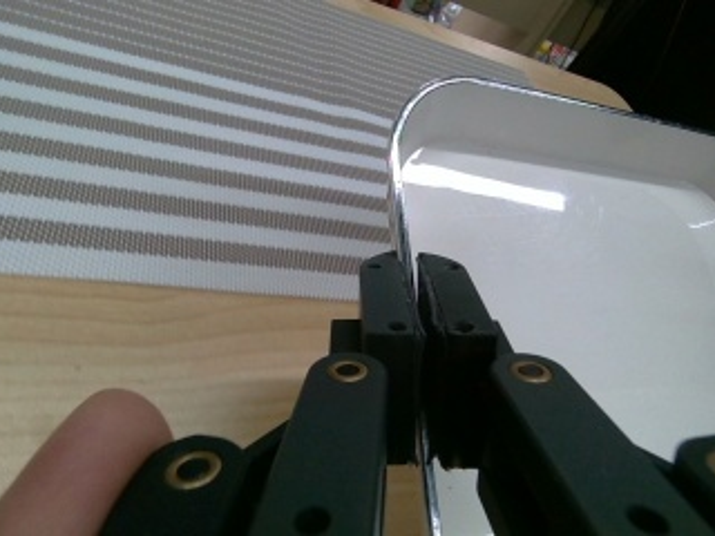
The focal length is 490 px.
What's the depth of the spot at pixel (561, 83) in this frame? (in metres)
0.519 metres
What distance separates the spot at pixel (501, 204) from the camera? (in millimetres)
176 millimetres
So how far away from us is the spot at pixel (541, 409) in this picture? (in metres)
0.063 metres
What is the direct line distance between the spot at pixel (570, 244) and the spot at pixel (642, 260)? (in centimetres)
3.1 centimetres
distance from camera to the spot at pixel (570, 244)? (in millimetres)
176 millimetres
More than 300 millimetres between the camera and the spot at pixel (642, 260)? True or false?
false
